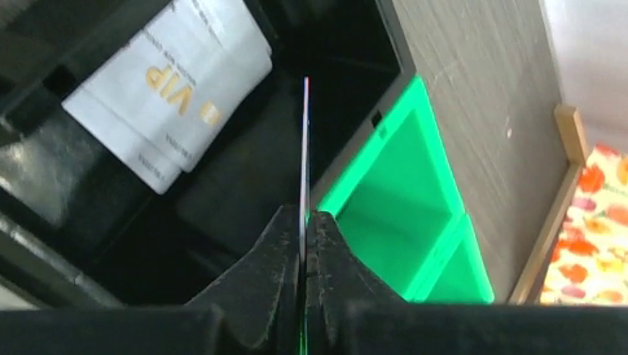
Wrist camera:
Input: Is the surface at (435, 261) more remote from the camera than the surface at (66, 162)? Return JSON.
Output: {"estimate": true}
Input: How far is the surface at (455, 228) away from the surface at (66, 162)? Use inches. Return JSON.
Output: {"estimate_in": 8.8}
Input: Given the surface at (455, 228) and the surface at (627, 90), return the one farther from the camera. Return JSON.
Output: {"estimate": "surface at (627, 90)"}
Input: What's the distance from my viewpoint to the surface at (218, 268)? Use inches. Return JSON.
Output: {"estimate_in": 8.9}
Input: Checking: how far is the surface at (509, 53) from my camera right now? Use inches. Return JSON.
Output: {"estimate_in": 20.2}
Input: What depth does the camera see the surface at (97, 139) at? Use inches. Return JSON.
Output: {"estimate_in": 9.2}
